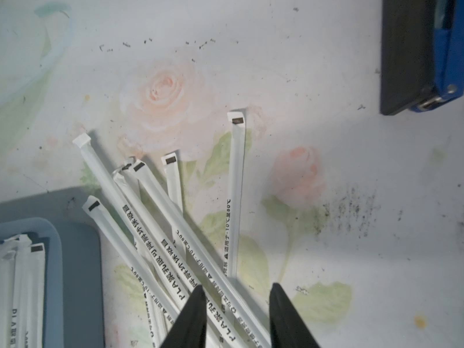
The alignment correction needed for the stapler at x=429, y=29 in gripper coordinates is 5.5 in to the right and 4.5 in up.
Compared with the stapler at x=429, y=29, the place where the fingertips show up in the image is lower.
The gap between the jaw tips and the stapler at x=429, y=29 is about 8.3 in.
